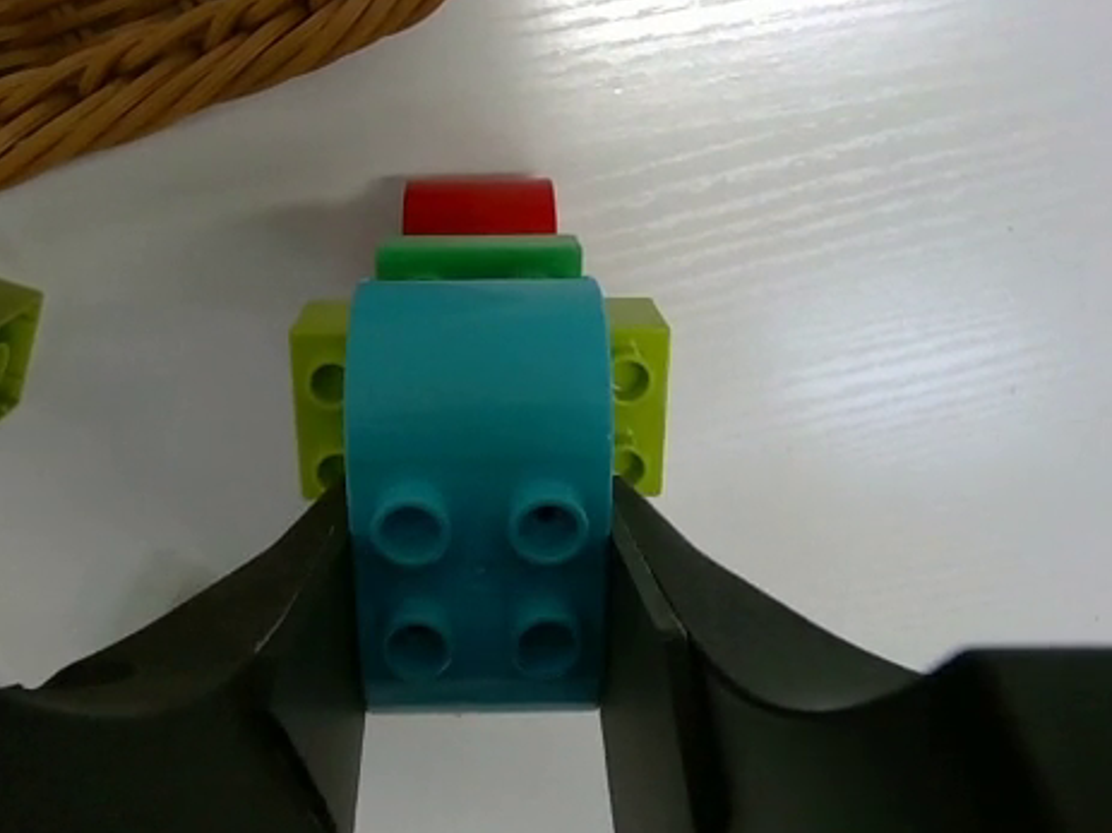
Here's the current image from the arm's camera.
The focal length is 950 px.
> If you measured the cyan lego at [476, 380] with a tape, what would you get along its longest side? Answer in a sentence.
Judging from the image, the cyan lego at [476, 380] is about 57 mm long.
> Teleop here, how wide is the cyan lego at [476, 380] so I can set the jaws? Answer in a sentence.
The estimated width of the cyan lego at [476, 380] is 33 mm.
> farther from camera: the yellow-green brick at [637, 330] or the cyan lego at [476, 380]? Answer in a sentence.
As for the yellow-green brick at [637, 330] and the cyan lego at [476, 380], the farther away is the yellow-green brick.
